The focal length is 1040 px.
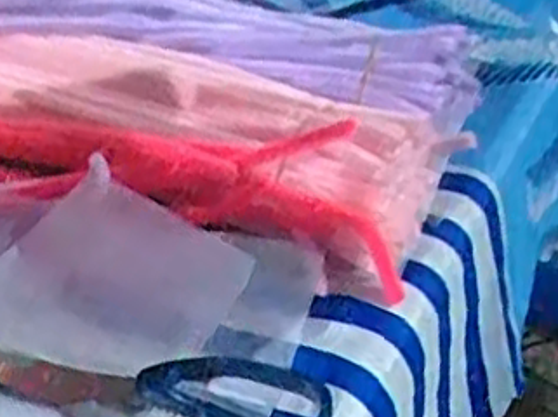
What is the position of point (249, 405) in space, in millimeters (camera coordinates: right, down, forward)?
(-11, 72, 374)

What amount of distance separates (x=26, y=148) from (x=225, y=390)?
0.163 m

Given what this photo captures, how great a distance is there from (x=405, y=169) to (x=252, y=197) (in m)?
0.063

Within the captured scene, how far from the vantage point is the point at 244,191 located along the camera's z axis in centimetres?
42.3

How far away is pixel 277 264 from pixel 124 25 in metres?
0.172

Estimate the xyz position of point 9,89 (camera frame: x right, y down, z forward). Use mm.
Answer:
(-130, -58, 498)

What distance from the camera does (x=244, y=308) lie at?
0.401 m

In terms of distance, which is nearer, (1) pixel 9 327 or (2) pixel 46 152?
(1) pixel 9 327

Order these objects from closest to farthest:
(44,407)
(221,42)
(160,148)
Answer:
(44,407), (160,148), (221,42)

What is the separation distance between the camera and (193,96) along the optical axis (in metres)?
0.470

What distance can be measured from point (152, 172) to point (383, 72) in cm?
11.3

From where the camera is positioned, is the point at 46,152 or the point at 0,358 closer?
the point at 0,358

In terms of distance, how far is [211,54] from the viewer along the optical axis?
49.1 cm

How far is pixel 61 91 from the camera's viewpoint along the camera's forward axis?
1.600 feet

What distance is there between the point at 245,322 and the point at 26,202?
0.117m

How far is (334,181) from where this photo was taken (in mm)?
418

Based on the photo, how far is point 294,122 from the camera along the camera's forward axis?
439 mm

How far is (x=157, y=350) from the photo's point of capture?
0.397m

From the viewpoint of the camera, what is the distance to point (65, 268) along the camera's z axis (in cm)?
42.1

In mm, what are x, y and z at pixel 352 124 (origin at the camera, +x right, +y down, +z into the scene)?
(29, -34, 424)

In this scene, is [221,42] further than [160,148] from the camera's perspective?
Yes

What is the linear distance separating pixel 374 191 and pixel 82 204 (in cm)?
12.1

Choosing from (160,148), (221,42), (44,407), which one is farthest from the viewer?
(221,42)
